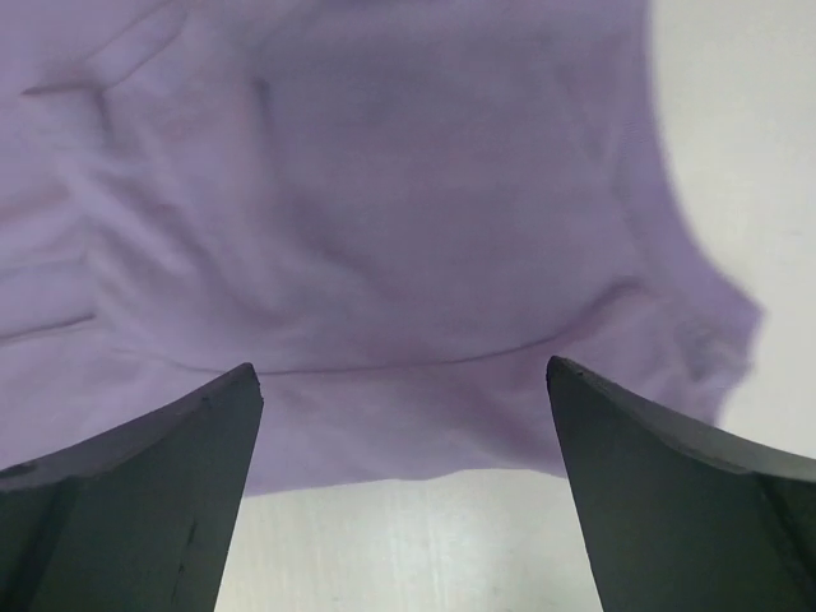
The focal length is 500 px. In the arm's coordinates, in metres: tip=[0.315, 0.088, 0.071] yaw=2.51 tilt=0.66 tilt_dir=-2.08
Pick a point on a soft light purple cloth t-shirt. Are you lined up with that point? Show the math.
Soft light purple cloth t-shirt: at (395, 203)
Going straight down, the gripper lands at: (419, 317)
Offset right in the image ≈ -0.010 m
Offset up in the image ≈ 0.049 m
Image right, in the arm's axes = (cos(yaw), sin(yaw)) = (cos(2.51), sin(2.51)) = (-0.807, 0.590)
Image up, in the arm's axes = (-sin(yaw), cos(yaw)) = (-0.590, -0.807)
Move = offset right × image right + offset up × image up = -0.010 × (-0.807, 0.590) + 0.049 × (-0.590, -0.807) = (-0.021, -0.045) m
New position = tip + move = (0.315, 0.088) + (-0.021, -0.045) = (0.294, 0.043) m
Distance to move = √((-0.021)² + (-0.045)²) = 0.050 m
Lined up (within 0.02 m)? 0.050 ≥ 0.02, so no
